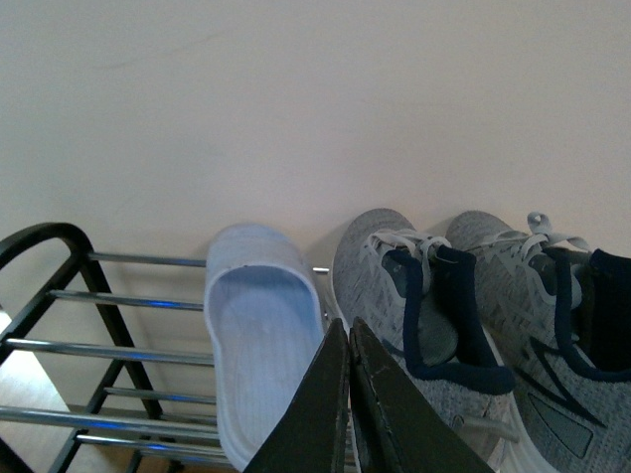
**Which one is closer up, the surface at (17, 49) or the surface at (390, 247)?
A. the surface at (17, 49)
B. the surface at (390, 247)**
B. the surface at (390, 247)

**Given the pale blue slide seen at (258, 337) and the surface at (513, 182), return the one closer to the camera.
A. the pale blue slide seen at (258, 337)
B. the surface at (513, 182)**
A. the pale blue slide seen at (258, 337)

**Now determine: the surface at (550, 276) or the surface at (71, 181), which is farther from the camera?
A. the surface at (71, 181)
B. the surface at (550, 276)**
A. the surface at (71, 181)

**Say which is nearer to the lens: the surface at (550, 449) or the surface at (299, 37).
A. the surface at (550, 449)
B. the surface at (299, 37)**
A. the surface at (550, 449)

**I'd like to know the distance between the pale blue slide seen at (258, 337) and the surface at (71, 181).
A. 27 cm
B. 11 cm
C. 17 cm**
A. 27 cm

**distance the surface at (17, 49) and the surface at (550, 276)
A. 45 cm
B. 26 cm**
A. 45 cm

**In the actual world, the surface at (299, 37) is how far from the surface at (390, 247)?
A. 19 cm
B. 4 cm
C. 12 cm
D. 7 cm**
A. 19 cm

